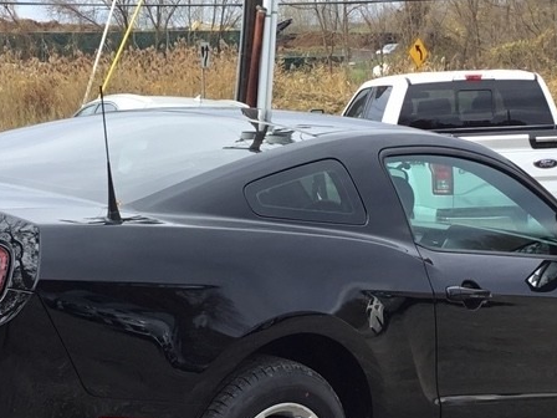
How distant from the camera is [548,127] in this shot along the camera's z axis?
11548 mm

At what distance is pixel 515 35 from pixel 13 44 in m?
17.9

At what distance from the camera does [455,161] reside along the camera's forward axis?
4865mm

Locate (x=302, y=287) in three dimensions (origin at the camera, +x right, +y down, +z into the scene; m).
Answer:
(0.08, 0.25, 3.93)

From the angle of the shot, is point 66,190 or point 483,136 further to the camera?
point 483,136

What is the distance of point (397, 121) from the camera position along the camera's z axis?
12113 millimetres

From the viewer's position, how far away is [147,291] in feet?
11.8

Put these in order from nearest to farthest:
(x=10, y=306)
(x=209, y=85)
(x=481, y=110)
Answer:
(x=10, y=306), (x=481, y=110), (x=209, y=85)

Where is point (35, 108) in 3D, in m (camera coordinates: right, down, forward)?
(-6.55, -2.70, 33.63)

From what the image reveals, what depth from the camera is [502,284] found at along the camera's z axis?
4.60 meters

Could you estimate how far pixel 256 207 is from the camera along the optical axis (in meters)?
4.07

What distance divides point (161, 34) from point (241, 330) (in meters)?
34.0

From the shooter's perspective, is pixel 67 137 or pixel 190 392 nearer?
pixel 190 392

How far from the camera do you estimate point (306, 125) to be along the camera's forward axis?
482 cm

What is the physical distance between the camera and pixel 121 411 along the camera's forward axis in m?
3.57

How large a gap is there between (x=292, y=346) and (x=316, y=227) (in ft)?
1.37

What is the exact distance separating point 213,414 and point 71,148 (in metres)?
1.35

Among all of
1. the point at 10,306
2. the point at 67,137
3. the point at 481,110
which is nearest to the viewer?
the point at 10,306

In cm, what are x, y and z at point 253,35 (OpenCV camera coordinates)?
(-38, -257, 1855)

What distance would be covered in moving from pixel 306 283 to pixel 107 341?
716 millimetres

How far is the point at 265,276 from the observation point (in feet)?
12.7

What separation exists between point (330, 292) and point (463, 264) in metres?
0.72
